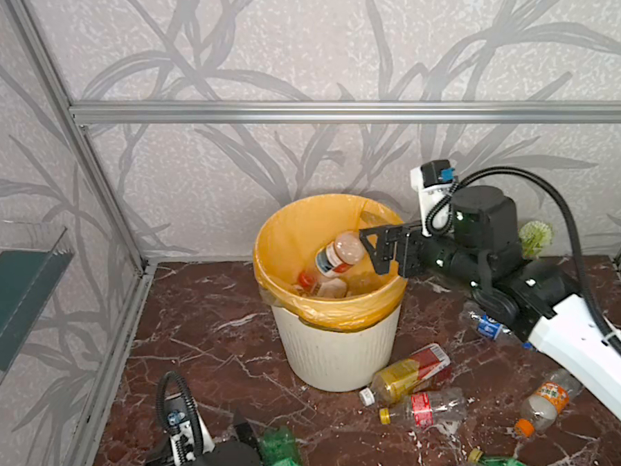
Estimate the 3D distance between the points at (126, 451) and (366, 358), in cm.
46.8
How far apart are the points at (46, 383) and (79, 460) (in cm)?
15.4
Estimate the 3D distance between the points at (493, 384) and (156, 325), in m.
0.73
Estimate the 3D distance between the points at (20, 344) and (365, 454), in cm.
56.9
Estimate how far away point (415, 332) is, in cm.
109.9
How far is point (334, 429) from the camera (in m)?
0.95
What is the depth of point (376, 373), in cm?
98.1
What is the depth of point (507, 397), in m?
1.00
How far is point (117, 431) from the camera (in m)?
0.95
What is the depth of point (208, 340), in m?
1.09
